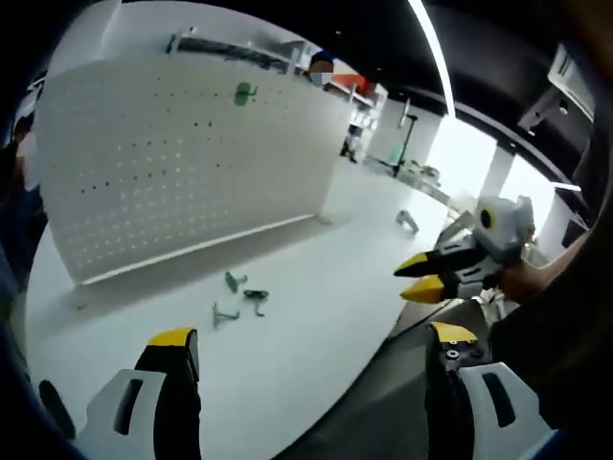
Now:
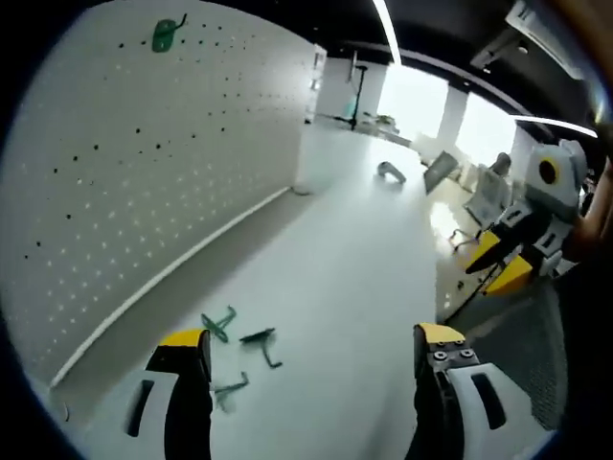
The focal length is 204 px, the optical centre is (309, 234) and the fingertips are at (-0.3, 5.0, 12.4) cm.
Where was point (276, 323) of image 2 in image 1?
[271, 291]
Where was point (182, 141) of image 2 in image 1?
[240, 164]
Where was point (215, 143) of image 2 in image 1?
[263, 170]
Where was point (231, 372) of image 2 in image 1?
[230, 308]
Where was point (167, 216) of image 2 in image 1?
[211, 210]
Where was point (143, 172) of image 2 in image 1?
[204, 178]
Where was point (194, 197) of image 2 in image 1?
[235, 203]
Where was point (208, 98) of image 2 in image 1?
[265, 138]
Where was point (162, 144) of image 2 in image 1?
[226, 163]
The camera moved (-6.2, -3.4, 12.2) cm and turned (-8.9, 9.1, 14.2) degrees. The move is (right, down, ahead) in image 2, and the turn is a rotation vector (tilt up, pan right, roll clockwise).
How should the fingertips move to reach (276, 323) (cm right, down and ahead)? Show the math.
Match in image 1: (271, 291)
Lens distortion: small
With the camera's turn undone = (271, 291) rotated by (8.9, -9.1, -14.2) degrees = (250, 271)
Disparity in y = 271 − 323 = -52 px
Pixels from centre = 271 − 234 = 37 px
Depth = (focal length × move down − pixels from centre × move ahead) / disparity = (204 × (-3.4) − 37 × 12.2) / (-52) = (-693.6 − 451.4) / (-52) = -1145 / (-52) = 22.0 cm
Right of the camera ≈ -3.9 cm
Down from the camera ≈ 10.4 cm
From the fingertips = (right, down, depth) − fingertips = (-3.9, 10.4, 22.0) − (-0.3, 5.0, 12.4) = (-3.6, 5.4, 9.6) cm
Would closing now pinch that exact spot? no
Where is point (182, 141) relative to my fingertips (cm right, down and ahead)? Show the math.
Match in image 1: (240, 164)
Lens distortion: too large to triangulate
Estimated depth ≈ 19.5 cm
Right of the camera ≈ -15.5 cm
Down from the camera ≈ -11.4 cm
From the fingertips = (right, down, depth) − fingertips = (-15.5, -11.4, 19.5) − (-0.3, 5.0, 12.4) = (-15.2, -16.4, 7.1) cm
Would closing now pinch that exact spot? no
